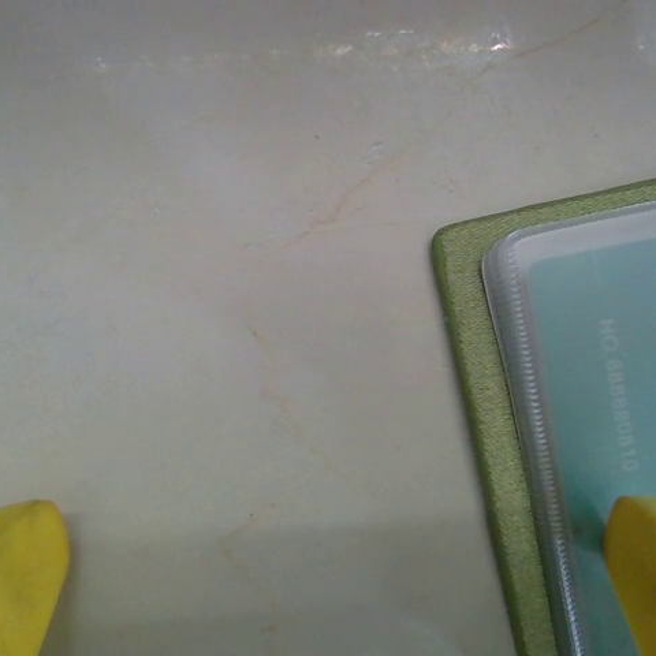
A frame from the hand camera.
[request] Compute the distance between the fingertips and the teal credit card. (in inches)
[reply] 2.6 inches.
